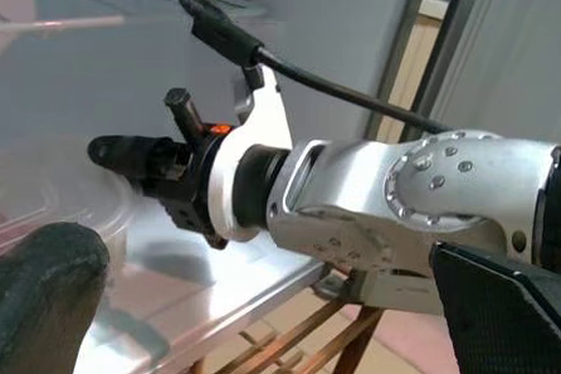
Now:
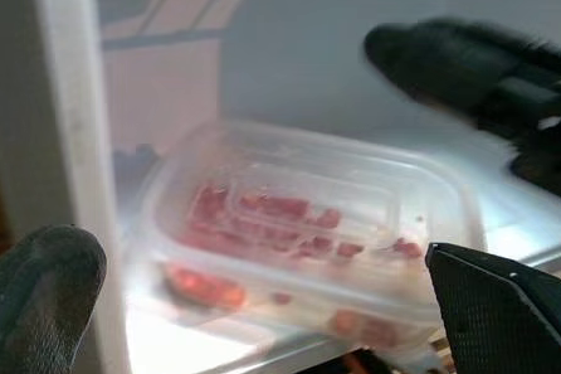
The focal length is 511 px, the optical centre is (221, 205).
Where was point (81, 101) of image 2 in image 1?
out of view
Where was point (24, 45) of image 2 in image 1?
out of view
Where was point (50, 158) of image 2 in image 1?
out of view
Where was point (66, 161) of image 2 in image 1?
out of view
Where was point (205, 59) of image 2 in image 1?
out of view
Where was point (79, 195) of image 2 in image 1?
out of view
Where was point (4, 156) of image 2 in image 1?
out of view
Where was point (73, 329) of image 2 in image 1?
on the gripper
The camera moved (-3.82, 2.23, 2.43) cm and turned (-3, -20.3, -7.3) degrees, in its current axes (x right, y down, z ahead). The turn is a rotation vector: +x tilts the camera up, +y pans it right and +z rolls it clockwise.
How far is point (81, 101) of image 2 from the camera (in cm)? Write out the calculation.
Same point in image 1: out of view, so can't triangulate
Estimated depth ≈ 14.8 cm
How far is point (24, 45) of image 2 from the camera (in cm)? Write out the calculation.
Same point in image 1: out of view, so can't triangulate
Estimated depth ≈ 13.1 cm
